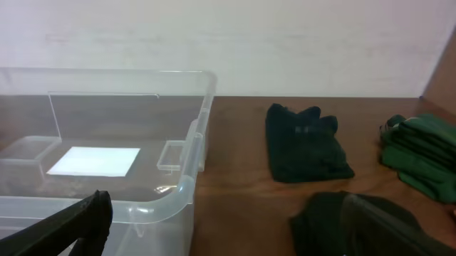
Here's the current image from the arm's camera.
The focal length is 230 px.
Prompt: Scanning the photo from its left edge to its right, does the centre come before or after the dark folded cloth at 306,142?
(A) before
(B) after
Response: (A)

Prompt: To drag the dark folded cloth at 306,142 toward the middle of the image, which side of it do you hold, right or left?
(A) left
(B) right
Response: (A)

